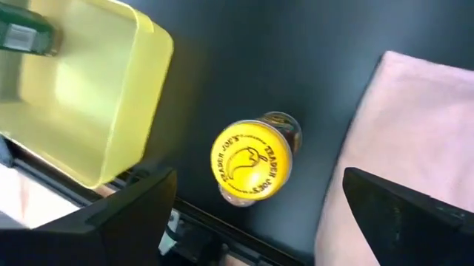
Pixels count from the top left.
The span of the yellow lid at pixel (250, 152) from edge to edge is five centimetres.
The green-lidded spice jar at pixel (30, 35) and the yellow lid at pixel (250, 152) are thirty-three centimetres apart.
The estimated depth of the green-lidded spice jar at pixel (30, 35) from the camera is twenty-nine centimetres.
